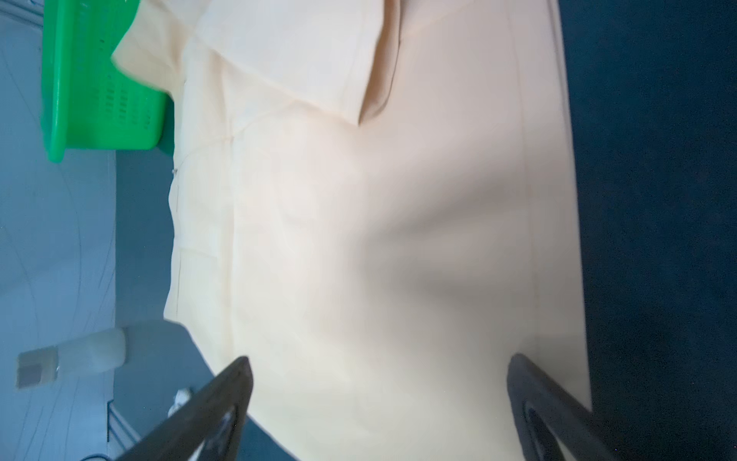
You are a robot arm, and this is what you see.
(1) Work out which of point 424,270 and point 676,122 is closer to the camera.
Solution: point 676,122
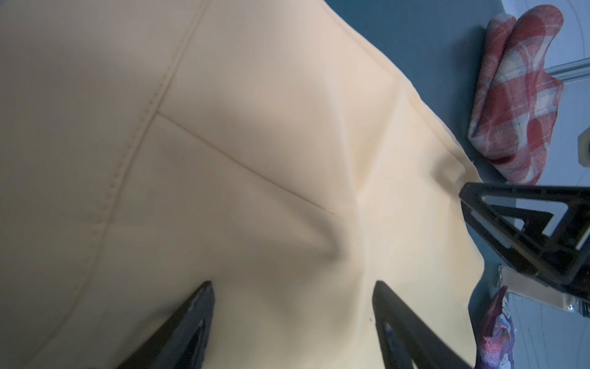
(2) Work out which of point 107,314 and point 437,123 is closer to the camera.
Solution: point 107,314
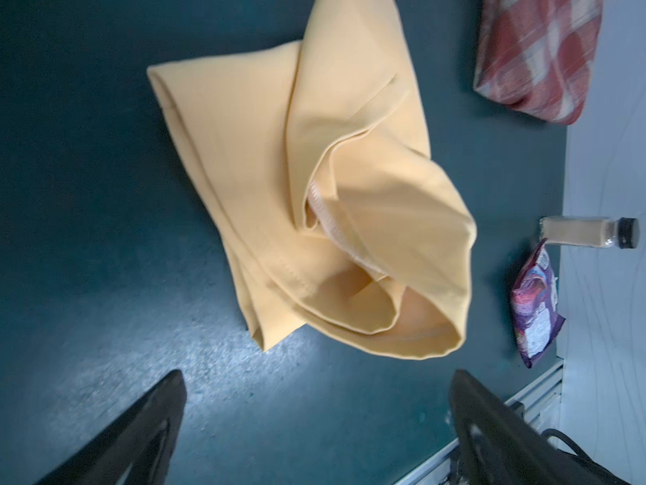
(3) Work out which of point 277,323 and point 436,147 is closer to the camera.
Solution: point 277,323
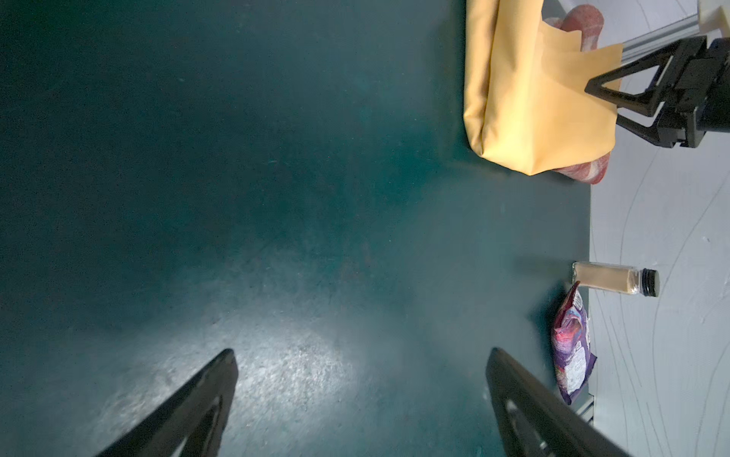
(4) Work out which of point 170,208 and point 520,306 is closer to the camera.
Solution: point 170,208
